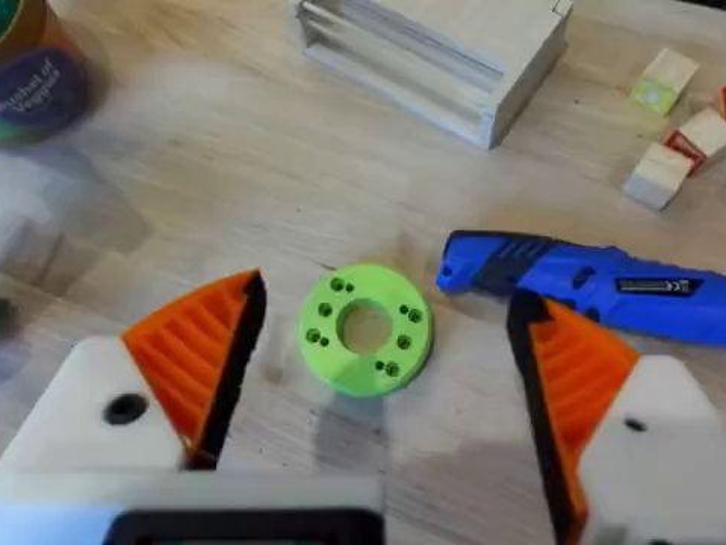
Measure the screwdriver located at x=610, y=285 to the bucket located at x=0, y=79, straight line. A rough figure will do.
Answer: about 43 cm
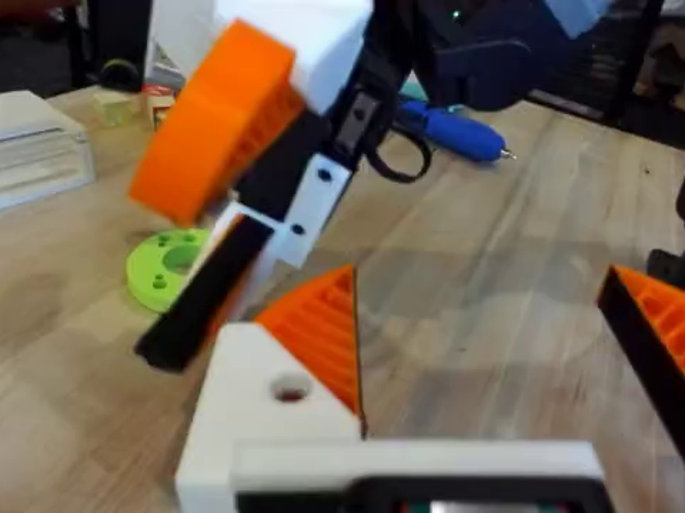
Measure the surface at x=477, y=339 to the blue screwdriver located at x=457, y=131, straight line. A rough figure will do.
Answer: about 34 cm
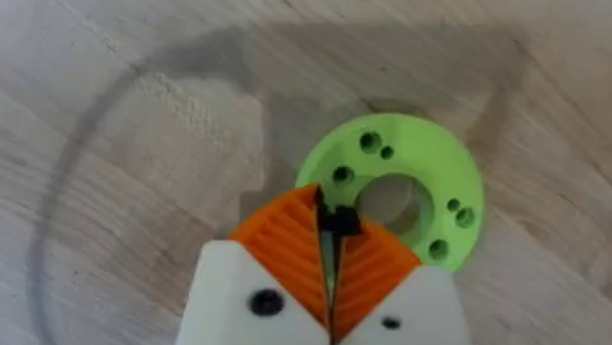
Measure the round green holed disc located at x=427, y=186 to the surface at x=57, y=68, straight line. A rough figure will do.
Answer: about 17 cm
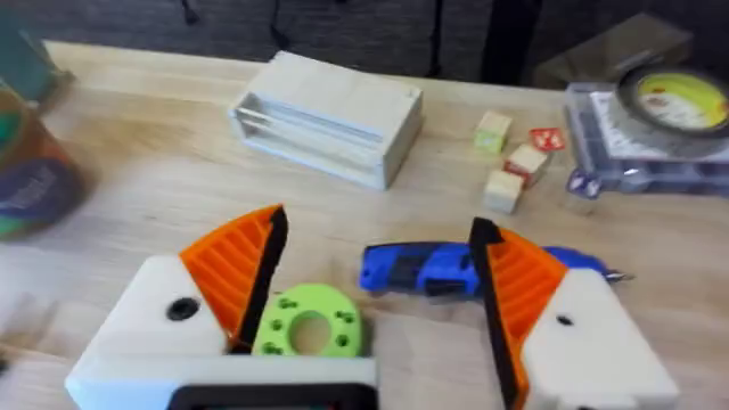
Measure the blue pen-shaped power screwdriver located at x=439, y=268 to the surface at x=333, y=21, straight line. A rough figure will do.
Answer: about 208 cm
